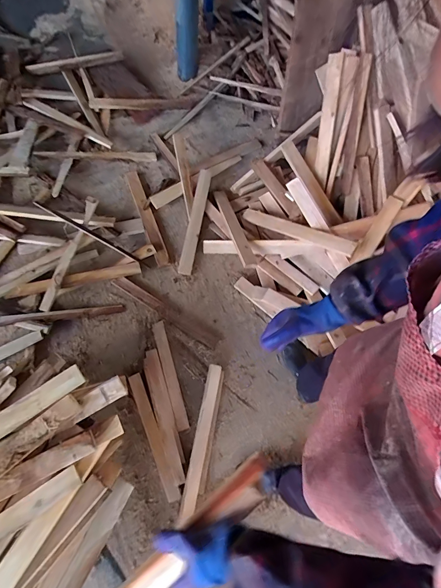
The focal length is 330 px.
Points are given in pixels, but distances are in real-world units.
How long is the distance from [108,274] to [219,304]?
0.47m

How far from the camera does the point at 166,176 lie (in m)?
1.65

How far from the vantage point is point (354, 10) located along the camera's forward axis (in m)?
1.24

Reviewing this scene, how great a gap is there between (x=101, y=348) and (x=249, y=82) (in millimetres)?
1627

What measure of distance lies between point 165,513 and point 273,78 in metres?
2.09

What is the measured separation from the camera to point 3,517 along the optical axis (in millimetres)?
759

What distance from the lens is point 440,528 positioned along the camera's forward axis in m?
0.39

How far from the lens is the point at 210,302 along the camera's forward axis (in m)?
1.37

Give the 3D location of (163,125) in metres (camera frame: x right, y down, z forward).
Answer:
(-0.296, -0.878, 1.723)

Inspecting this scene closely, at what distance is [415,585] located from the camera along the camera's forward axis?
0.26 metres

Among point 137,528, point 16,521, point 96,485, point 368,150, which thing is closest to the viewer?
point 16,521

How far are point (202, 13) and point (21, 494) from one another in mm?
2257

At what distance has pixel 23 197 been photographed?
159.0 cm

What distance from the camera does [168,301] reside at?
1.32 metres

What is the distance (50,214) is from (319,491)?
138.8cm

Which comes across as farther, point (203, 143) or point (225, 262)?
point (203, 143)

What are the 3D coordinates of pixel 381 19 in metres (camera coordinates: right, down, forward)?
(0.596, -1.015, 1.214)

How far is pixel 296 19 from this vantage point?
1.16 meters

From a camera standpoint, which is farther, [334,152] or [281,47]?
[281,47]

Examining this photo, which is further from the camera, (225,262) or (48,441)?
(225,262)

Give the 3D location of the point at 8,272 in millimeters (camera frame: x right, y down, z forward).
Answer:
(-836, -84, 1308)

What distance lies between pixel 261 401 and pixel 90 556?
690 millimetres

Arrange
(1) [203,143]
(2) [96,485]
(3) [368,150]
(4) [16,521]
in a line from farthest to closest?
1. (1) [203,143]
2. (3) [368,150]
3. (2) [96,485]
4. (4) [16,521]
